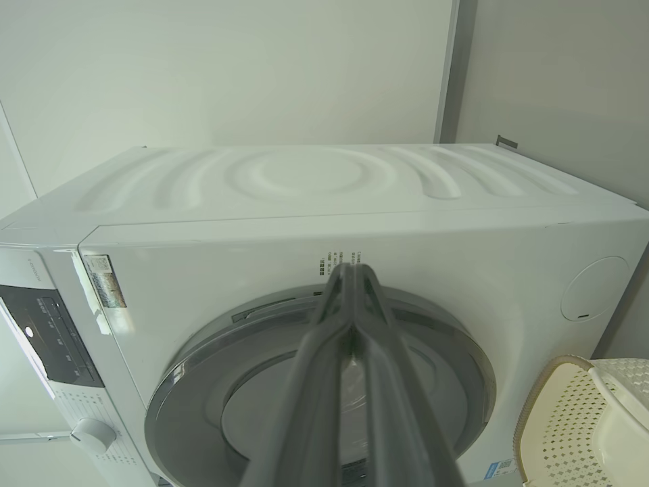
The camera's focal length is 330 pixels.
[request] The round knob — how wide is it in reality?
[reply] 1.9 inches
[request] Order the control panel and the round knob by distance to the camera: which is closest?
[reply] the control panel
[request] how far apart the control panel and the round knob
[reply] 5.9 inches
